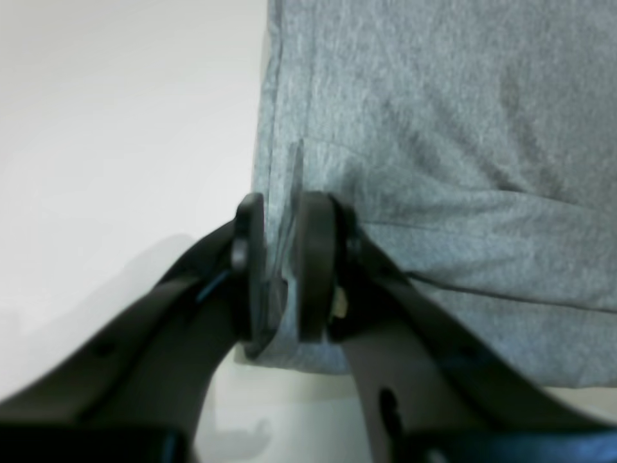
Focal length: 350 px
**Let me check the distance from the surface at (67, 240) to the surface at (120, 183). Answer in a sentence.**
The real-world distance between the surface at (67, 240) and the surface at (120, 183) is approximately 3.3 cm.

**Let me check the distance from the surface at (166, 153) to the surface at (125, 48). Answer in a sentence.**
The real-world distance between the surface at (166, 153) and the surface at (125, 48) is approximately 5.3 cm.

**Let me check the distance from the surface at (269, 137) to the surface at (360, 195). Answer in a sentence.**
The real-world distance between the surface at (269, 137) and the surface at (360, 195) is approximately 5.7 cm.

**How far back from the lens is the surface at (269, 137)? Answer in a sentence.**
The range from the camera to the surface at (269, 137) is 18.2 cm.

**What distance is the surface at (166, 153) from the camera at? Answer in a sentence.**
The camera depth at the surface at (166, 153) is 16.2 cm.

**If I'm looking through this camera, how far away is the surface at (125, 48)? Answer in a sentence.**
From the viewpoint of this photo, the surface at (125, 48) is 16.1 cm away.

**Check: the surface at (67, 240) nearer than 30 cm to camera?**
Yes

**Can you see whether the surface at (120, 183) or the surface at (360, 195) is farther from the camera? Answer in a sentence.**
Between the surface at (120, 183) and the surface at (360, 195), the object deeper in the scene is the surface at (360, 195).

